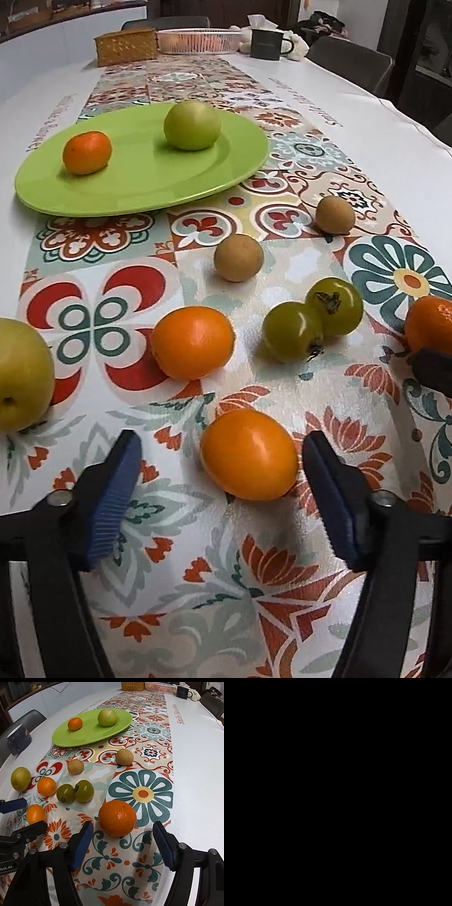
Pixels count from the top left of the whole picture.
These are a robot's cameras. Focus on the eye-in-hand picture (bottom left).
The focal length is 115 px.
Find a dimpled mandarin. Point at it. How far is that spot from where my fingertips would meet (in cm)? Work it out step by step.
Where the fingertips would meet: pixel (123, 823), depth ~ 12.9 cm
Dimpled mandarin: pixel (117, 818), depth ~ 10.8 cm
Ahead = object depth - fingertip depth = 10.8 - 12.9 = -2.1 cm
Right of the fingertips ~ -0.6 cm
Down from the fingertips ~ -1.1 cm
Total distance = sqrt(ahead**2 + right**2 + down**2) = sqrt((-2.1)**2 + (-0.6)**2 + (-1.1)**2) = 2.4 cm
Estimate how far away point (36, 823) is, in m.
0.11
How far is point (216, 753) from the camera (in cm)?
20.4
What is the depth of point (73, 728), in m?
0.25
